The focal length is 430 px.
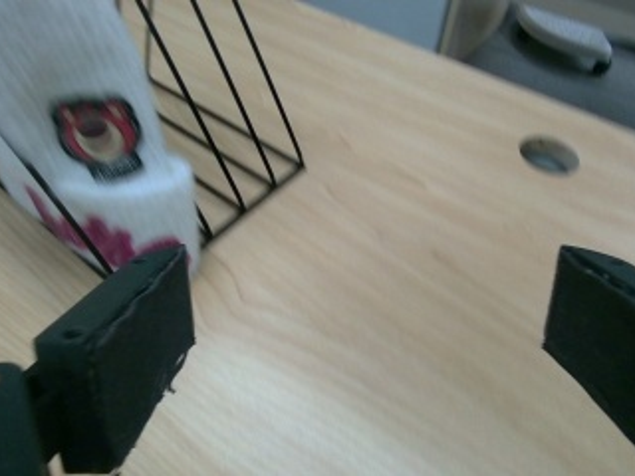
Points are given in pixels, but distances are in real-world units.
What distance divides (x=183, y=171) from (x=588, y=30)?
1.815 meters

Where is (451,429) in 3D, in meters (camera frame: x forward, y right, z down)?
(0.216, 0.068, 0.098)

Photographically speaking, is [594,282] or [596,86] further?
[596,86]

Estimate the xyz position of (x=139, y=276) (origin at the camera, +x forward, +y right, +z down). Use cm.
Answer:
(8.0, -3.3, 0.7)

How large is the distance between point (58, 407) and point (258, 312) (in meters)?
0.195

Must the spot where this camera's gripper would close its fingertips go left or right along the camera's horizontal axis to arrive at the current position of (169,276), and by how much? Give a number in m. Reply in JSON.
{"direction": "left", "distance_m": 0.041}

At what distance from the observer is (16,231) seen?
29.1cm

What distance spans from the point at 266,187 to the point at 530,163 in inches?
8.47

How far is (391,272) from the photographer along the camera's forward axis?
10.86 inches

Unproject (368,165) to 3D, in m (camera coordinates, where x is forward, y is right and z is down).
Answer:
(0.339, 0.040, -0.057)

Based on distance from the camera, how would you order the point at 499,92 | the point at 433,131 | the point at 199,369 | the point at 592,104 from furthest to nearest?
the point at 592,104, the point at 499,92, the point at 433,131, the point at 199,369

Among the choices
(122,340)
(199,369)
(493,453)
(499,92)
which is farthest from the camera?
(499,92)

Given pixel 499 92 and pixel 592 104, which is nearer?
pixel 499 92

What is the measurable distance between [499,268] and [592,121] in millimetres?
213

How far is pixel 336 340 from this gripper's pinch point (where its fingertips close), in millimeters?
144

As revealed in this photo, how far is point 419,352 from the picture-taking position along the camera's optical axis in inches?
9.55

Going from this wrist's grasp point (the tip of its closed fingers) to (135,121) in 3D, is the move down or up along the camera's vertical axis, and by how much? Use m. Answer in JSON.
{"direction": "up", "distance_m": 0.063}

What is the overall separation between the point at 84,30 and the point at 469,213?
25.4cm

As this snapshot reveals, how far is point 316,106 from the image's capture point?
0.388 metres

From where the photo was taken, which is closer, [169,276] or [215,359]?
[169,276]

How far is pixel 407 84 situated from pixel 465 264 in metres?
0.214

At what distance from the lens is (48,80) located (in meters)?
0.188

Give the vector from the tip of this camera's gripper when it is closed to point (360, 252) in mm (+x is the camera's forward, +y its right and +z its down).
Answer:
(173, 16, 3)

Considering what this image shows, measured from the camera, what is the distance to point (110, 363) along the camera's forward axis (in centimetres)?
6.5

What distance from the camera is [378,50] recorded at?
0.455m

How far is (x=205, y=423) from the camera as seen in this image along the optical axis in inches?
8.50

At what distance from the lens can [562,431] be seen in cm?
21.7
